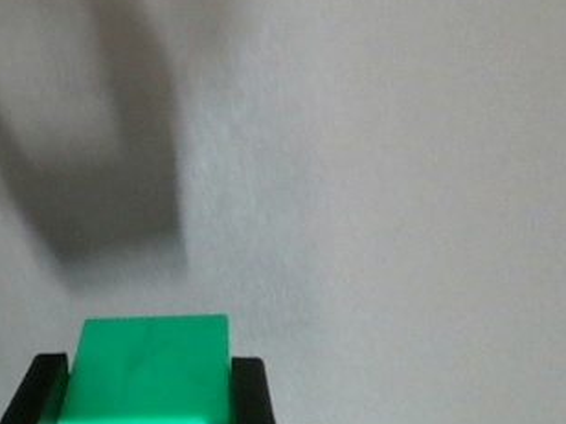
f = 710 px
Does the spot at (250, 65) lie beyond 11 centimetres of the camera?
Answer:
Yes
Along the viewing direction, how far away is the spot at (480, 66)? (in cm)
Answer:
19.5 centimetres or so.
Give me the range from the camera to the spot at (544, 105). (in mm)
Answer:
Somewhere near 207 millimetres.
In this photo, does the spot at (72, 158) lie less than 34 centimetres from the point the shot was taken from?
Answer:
Yes
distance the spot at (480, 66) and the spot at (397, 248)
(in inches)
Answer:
Close to 2.4 inches.
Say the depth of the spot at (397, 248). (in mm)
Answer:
The camera is 226 millimetres from the spot at (397, 248).
